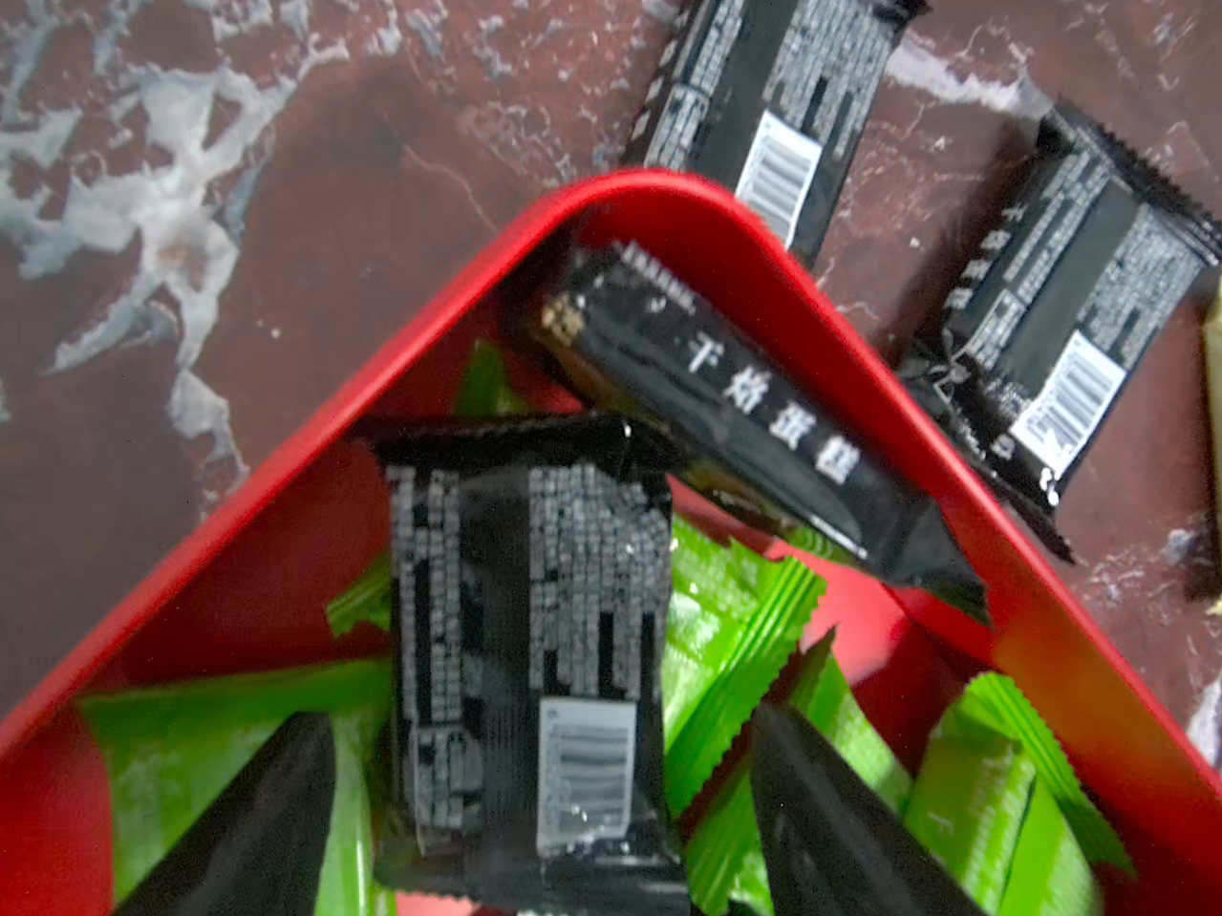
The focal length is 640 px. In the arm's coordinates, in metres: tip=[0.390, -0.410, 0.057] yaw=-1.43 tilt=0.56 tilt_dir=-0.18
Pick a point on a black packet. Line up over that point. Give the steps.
Black packet: at (520, 595)
Spot straight below the gripper: (536, 726)
Error right in the picture ≈ -0.003 m
Error up in the picture ≈ 0.019 m
Picture right, in the arm's axes = (cos(yaw), sin(yaw)) = (cos(-1.43), sin(-1.43)) = (0.140, -0.990)
Picture up, in the arm's axes = (-sin(yaw), cos(yaw)) = (0.990, 0.140)
Move = error right × picture right + error up × picture up = -0.003 × (0.140, -0.990) + 0.019 × (0.990, 0.140) = (0.018, 0.006) m
Target = tip + move = (0.390, -0.410) + (0.018, 0.006) = (0.408, -0.404) m
Length of the move = √(0.018² + 0.006²) = 0.019 m
Already lined up (within 0.02 m)? 0.019 < 0.02, so yes
